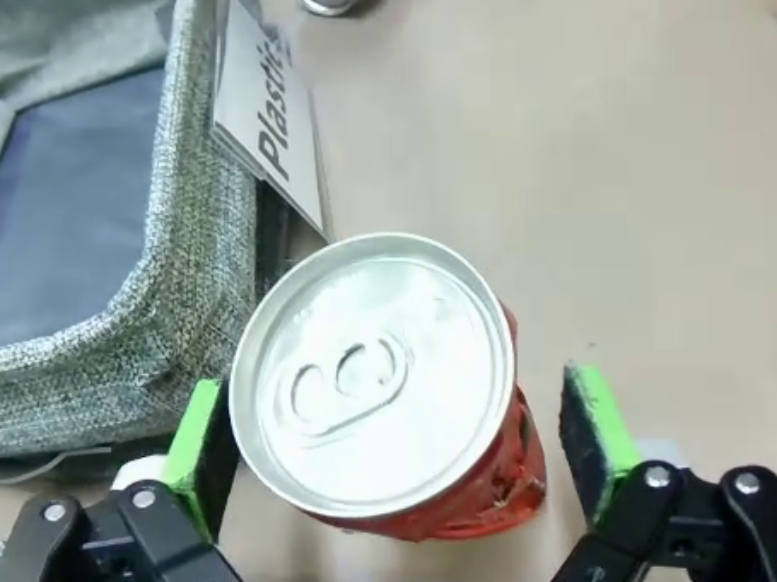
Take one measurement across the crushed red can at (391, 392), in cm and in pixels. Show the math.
Actual size ≈ 5.0 cm
Endpoints: (235, 427), (515, 365)
Size in pixels = sqrt((515 - 235)^2 + (427 - 365)^2) = 287 px
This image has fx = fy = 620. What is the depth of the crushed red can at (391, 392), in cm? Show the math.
Depth = focal length * actual size / size in pixels = 620 * 5.0 / 287 = 10.8 cm
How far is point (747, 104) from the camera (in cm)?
29.7
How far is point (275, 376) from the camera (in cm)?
11.1
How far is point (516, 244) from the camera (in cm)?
26.2
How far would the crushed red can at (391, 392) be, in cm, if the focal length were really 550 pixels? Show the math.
Depth = focal length * actual size / size in pixels = 550 * 5.0 / 287 = 9.6 cm
